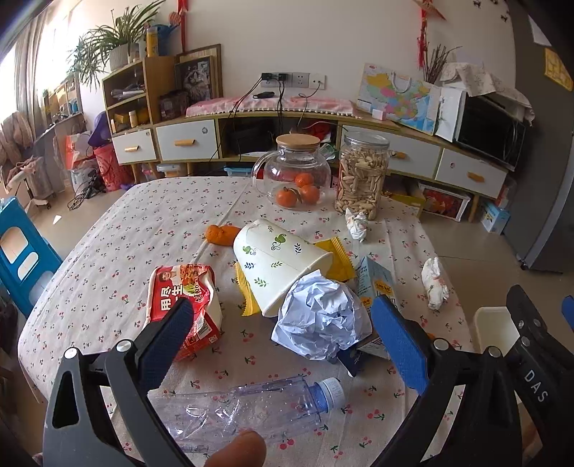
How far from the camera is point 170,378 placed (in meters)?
0.18

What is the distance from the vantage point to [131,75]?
2.848 feet

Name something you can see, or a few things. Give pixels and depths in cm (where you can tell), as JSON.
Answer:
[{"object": "yellow foil wrapper", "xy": [337, 259]}, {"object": "red printed snack packet", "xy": [200, 294], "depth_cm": 23.2}, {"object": "white cap", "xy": [333, 393], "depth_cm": 14.9}, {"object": "pale blue drink carton", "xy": [377, 284], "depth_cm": 23.0}, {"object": "desk", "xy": [108, 252], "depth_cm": 32.9}]

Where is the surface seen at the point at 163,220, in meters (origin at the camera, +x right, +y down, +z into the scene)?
(-0.242, -0.035, 0.399)

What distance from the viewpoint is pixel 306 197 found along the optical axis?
0.42 metres

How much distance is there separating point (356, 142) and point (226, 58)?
1083 millimetres

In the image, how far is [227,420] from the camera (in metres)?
0.15

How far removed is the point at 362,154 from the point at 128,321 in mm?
441

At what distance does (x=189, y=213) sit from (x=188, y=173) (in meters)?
0.83

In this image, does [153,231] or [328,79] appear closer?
[153,231]

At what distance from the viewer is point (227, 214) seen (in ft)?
1.34

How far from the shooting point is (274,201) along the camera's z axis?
431mm

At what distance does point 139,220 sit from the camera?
40.5 cm

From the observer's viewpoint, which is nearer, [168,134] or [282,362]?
[282,362]

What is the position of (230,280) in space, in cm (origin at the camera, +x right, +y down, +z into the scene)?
(-7.2, 5.9, 29.6)

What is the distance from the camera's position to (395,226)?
387 mm

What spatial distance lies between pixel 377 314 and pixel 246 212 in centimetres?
34.8

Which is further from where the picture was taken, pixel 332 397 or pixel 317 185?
pixel 317 185
